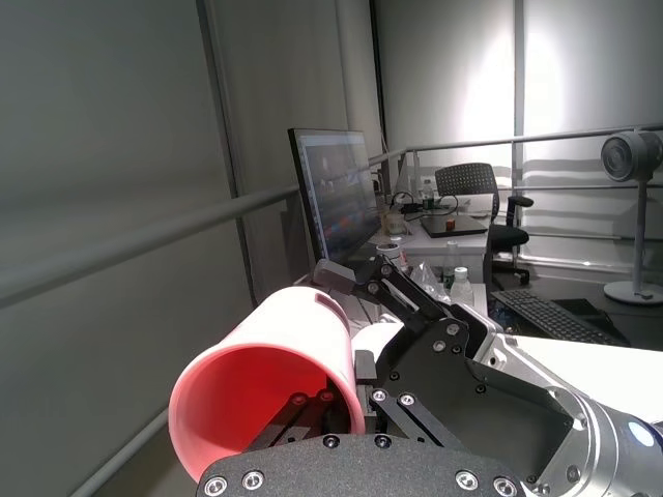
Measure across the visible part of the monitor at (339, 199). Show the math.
Actual size ~ 36.6 cm
Endpoints: (325, 130), (351, 255)
Size in pixels = sqrt((351 - 325)**2 + (255 - 130)**2) = 128 px
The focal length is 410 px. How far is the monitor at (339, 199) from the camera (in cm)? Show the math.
Depth = focal length * actual size / size in pixels = 410 * 36.6 / 128 = 117.2 cm
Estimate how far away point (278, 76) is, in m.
1.66
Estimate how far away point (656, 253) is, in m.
2.58
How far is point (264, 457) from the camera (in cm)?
9.2
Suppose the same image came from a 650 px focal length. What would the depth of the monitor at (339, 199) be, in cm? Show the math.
Depth = focal length * actual size / size in pixels = 650 * 36.6 / 128 = 185.9 cm
